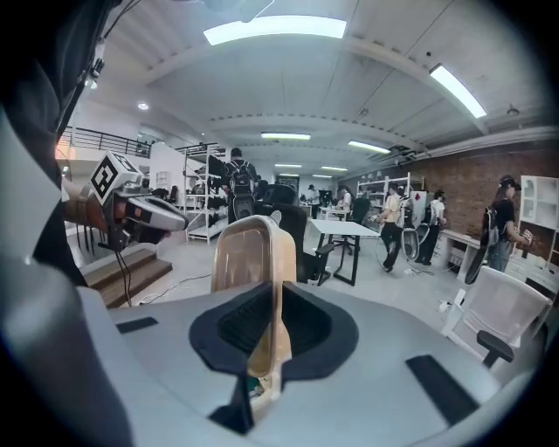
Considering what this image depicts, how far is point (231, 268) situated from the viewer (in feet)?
0.467

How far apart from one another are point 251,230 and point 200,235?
316.5 cm

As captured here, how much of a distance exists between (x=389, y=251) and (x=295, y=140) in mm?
3956

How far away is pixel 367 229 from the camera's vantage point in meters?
1.494

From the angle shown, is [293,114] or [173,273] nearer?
[173,273]

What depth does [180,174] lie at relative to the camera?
18.199 feet

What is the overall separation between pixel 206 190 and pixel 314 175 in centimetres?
405.6

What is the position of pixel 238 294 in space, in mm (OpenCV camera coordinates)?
(-27, 52, 83)

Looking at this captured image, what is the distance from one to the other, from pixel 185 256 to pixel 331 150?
5236 millimetres

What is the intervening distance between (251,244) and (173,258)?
2.542 meters

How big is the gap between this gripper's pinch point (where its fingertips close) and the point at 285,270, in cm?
1.9

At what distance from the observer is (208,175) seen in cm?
241.8

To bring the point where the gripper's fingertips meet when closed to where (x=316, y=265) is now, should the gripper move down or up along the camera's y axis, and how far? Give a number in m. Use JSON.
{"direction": "down", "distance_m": 0.379}

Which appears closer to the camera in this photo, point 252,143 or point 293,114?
point 293,114

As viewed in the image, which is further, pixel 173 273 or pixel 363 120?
pixel 363 120

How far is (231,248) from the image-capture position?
14.6cm

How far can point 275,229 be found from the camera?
123 millimetres

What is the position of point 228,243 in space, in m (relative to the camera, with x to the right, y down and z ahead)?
(-0.059, 0.028, 0.150)

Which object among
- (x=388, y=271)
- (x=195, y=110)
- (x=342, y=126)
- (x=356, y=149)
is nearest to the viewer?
(x=388, y=271)

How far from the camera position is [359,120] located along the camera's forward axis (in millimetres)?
2247

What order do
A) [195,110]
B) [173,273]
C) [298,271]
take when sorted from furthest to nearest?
[195,110] > [173,273] > [298,271]

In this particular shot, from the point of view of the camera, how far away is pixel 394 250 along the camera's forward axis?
5.483 ft

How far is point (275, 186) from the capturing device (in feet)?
2.948

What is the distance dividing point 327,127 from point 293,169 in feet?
7.664

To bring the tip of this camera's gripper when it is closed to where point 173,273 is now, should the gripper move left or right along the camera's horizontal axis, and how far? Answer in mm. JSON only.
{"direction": "left", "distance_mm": 1459}

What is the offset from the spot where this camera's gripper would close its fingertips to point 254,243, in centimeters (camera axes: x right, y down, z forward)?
(-1.7, -2.9, 2.4)

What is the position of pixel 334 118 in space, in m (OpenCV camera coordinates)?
(1.258, -2.293, 2.419)
